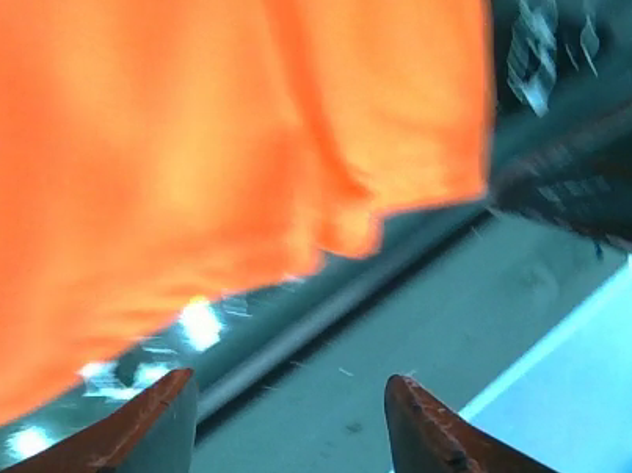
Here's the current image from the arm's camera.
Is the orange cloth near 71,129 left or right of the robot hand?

left

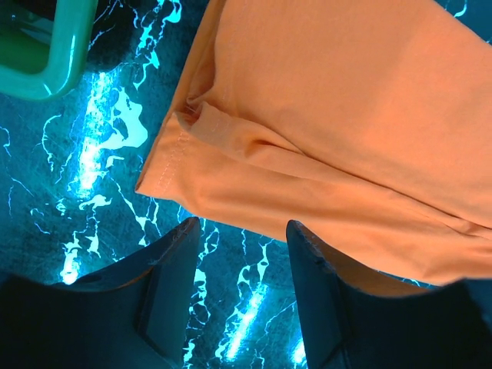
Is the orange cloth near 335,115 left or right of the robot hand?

right

